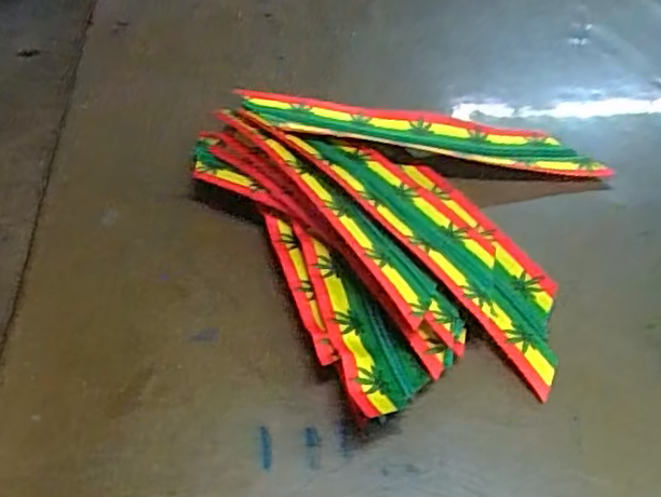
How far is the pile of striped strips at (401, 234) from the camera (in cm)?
33.9
